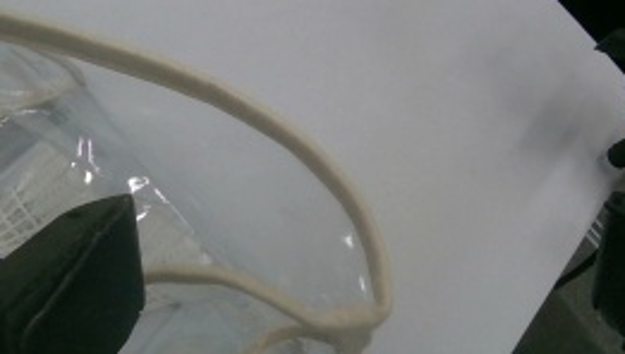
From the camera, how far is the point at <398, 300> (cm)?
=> 37 cm
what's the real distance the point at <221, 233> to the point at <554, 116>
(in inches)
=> 15 in
